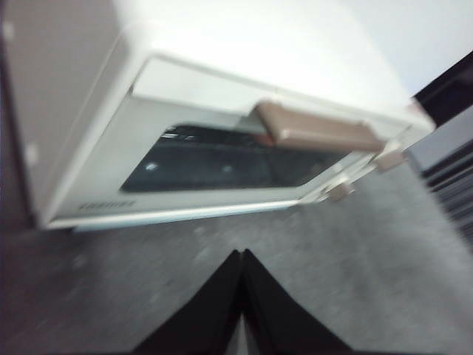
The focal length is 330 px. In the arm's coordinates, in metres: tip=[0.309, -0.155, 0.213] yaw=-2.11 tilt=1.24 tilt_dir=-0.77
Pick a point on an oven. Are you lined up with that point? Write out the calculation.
Oven: pixel (222, 44)
Spot straight below the gripper: below the picture
Error right in the picture ≈ -0.031 m
Error up in the picture ≈ 0.096 m
Picture right, in the arm's axes = (cos(yaw), sin(yaw)) = (cos(-2.11), sin(-2.11)) = (-0.513, -0.858)
Picture up, in the arm's axes = (-sin(yaw), cos(yaw)) = (0.858, -0.513)
Move = error right × picture right + error up × picture up = -0.031 × (-0.513, -0.858) + 0.096 × (0.858, -0.513) = (0.098, -0.023) m
New position = tip + move = (0.309, -0.155) + (0.098, -0.023) = (0.407, -0.178) m
Length of the move = √(0.098² + (-0.023)²) = 0.101 m
Lined up (within 0.02 m)? 0.101 ≥ 0.02, so no
